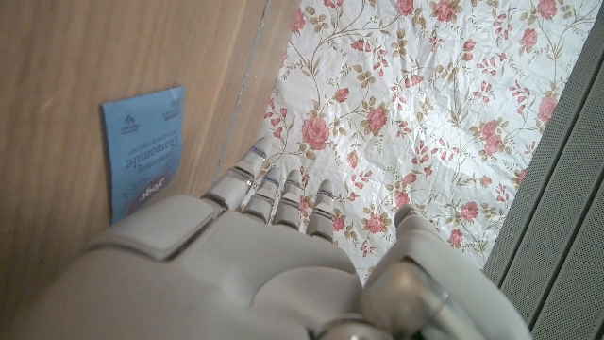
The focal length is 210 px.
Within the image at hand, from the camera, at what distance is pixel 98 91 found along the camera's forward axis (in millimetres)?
95

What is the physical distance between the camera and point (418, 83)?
1.947 ft

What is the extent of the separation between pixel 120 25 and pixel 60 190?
0.240 ft

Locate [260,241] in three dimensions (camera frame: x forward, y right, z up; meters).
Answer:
(0.073, -0.016, -0.020)

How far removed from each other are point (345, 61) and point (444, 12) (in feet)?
0.973

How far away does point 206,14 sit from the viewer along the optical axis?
0.507 ft

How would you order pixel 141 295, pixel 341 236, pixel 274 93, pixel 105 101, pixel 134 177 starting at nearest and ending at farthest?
pixel 141 295
pixel 105 101
pixel 134 177
pixel 274 93
pixel 341 236

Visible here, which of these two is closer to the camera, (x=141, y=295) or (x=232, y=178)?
(x=141, y=295)

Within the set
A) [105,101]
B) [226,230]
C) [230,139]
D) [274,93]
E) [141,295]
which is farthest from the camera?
[274,93]

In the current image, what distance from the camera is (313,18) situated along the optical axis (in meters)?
0.539

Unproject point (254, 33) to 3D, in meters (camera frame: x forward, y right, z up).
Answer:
(0.268, -0.066, 0.170)

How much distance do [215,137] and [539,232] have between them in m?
1.686

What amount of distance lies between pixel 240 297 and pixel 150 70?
131 mm

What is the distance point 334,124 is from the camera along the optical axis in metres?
0.581

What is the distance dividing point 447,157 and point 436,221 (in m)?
0.185

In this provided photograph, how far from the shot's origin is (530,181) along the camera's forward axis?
3.922ft

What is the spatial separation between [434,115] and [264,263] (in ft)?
2.271

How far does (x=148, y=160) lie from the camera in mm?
138

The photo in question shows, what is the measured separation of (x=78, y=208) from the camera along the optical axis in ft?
0.343

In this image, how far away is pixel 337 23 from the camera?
1.795 feet

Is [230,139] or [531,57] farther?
[531,57]

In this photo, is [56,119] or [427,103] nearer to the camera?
[56,119]

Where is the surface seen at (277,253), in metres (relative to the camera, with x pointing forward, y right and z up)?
(0.071, -0.009, -0.024)
